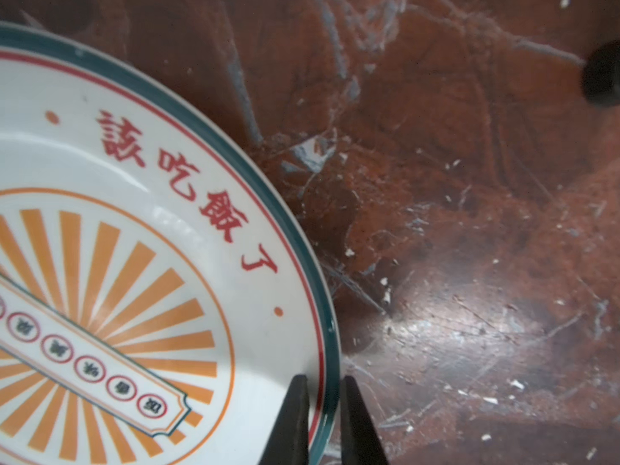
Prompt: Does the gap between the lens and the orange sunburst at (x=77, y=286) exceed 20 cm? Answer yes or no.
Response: No.

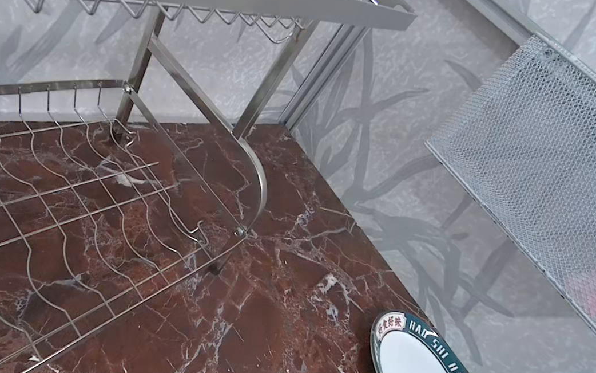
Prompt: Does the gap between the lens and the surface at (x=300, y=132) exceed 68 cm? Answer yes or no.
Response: Yes.

